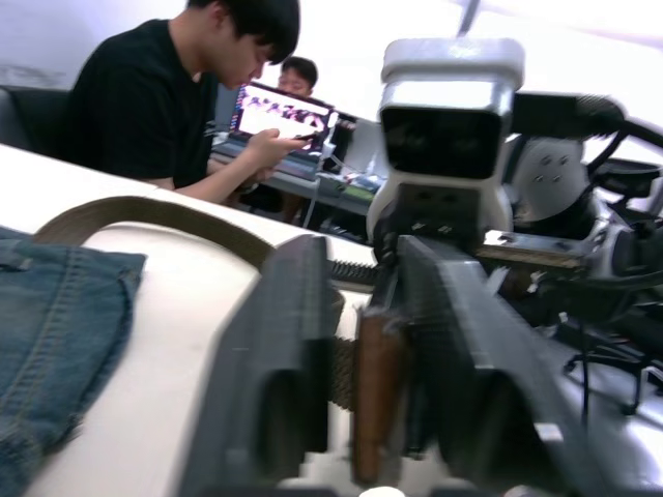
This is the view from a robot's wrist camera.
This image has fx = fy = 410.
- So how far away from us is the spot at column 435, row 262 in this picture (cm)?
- Around 7.4 centimeters
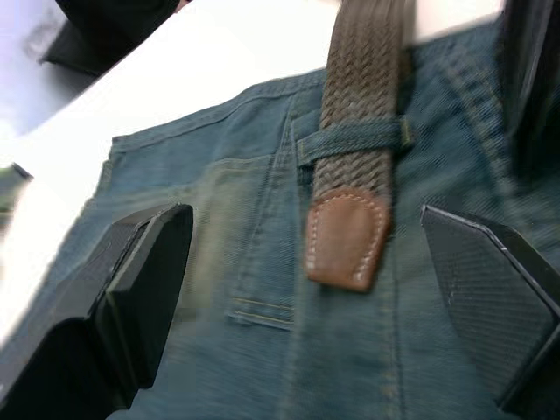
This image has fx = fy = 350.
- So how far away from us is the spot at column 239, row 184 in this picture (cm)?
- Around 20.4 centimeters
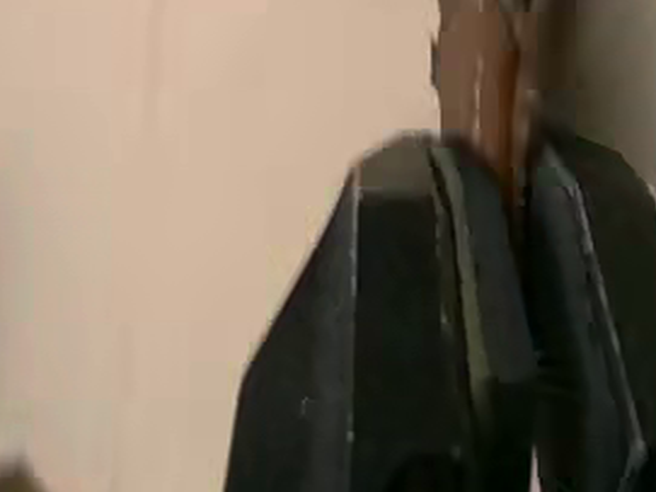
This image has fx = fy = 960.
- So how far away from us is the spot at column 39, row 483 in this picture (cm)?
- Around 31.2 centimeters
